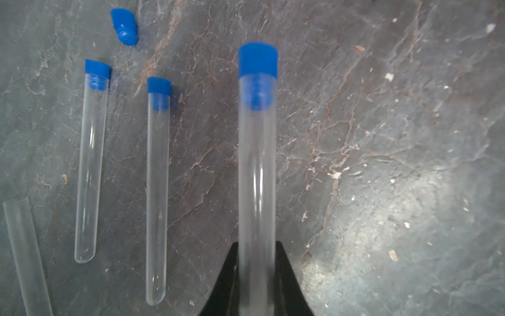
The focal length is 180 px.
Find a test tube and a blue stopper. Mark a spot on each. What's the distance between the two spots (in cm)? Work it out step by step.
Test tube: pixel (97, 69), depth ≈ 14.3 cm
Blue stopper: pixel (123, 18), depth ≈ 13.7 cm
Difference across the image ≈ 4.3 cm
Depth difference = 14.3 - 13.7 = 0.6 cm
Distance = sqrt(difference across the image^2 + depth difference^2) = sqrt(4.3^2 + 0.6^2) = 4.3 cm
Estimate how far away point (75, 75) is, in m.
0.164
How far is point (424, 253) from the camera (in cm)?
10.2
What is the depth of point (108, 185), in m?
0.154
